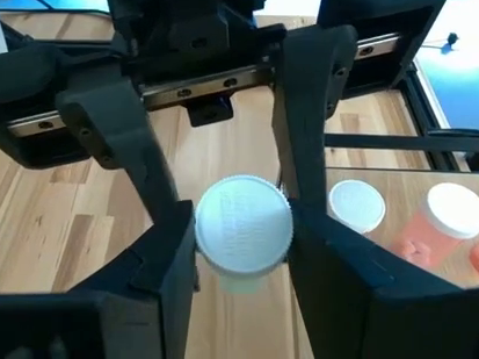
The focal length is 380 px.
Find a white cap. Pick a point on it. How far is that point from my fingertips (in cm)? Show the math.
Where the fingertips would meet: pixel (243, 213), depth ≈ 10.9 cm
White cap: pixel (356, 200), depth ≈ 17.8 cm
Forward = object depth - fingertip depth = 17.8 - 10.9 = 6.9 cm
Right of the fingertips ≈ 6.1 cm
Down from the fingertips ≈ 0.6 cm
Straight-line distance = √(forward² + right² + down²) = √(6.9² + 6.1² + 0.6²) = 9.2 cm
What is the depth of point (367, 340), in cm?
6.0
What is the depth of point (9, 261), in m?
0.379
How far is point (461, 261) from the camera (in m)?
0.221
